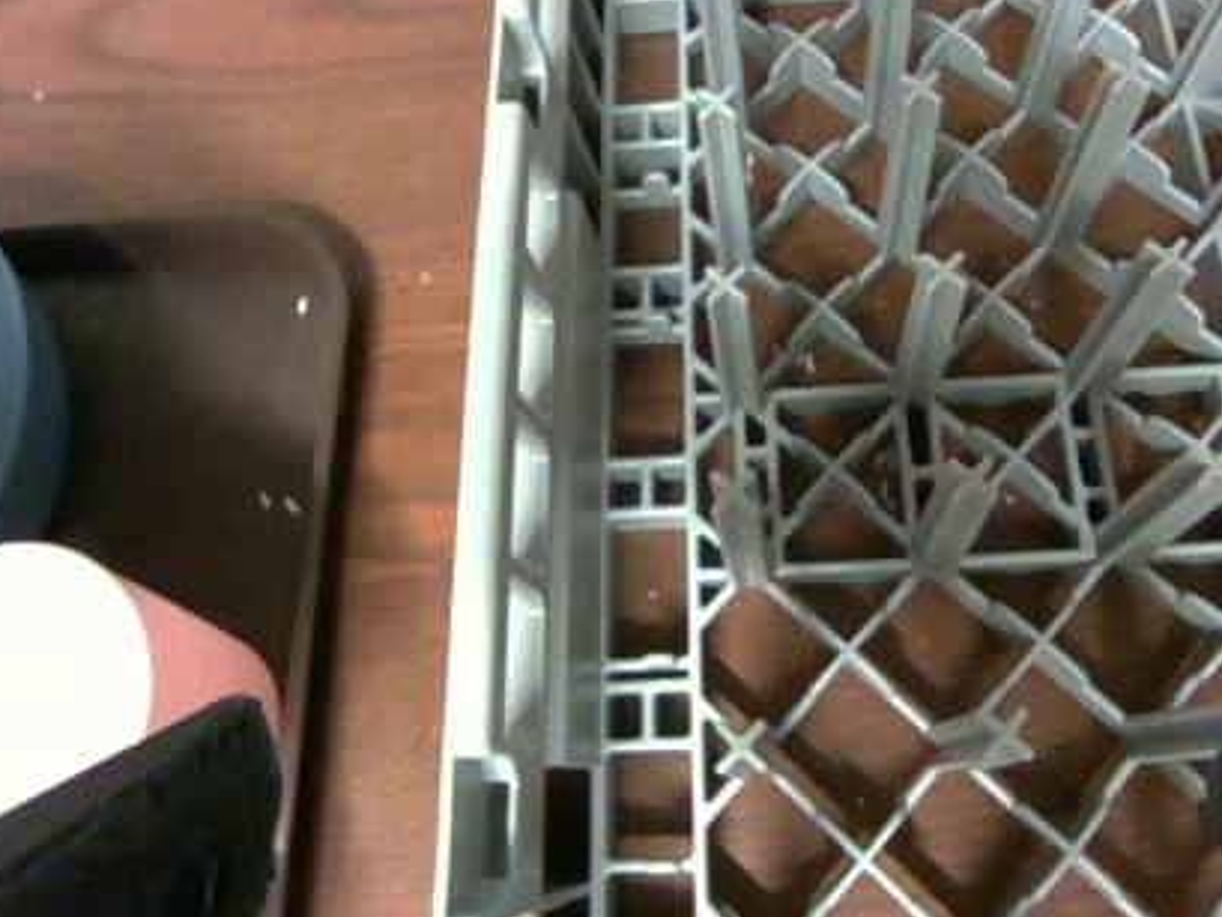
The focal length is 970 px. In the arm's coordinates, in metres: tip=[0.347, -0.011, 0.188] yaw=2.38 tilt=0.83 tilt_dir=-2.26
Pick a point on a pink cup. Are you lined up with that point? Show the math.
Pink cup: at (31, 664)
Where the gripper would land if it went straight down: (791, 813)
Gap right in the image ~ -0.167 m
Gap up in the image ~ 0.027 m
Image right, in the arm's axes = (cos(yaw), sin(yaw)) = (cos(2.38), sin(2.38)) = (-0.724, 0.690)
Image up, in the arm's axes = (-sin(yaw), cos(yaw)) = (-0.690, -0.724)
Move = gap right * image right + gap up * image up = -0.167 * (-0.724, 0.690) + 0.027 * (-0.690, -0.724) = (0.102, -0.135) m
Goal = tip + move = (0.347, -0.011) + (0.102, -0.135) = (0.449, -0.146) m
Length of the move = sqrt(0.102**2 + (-0.135)**2) = 0.169 m
Lined up (within 0.02 m)? 0.169 >= 0.02, so no
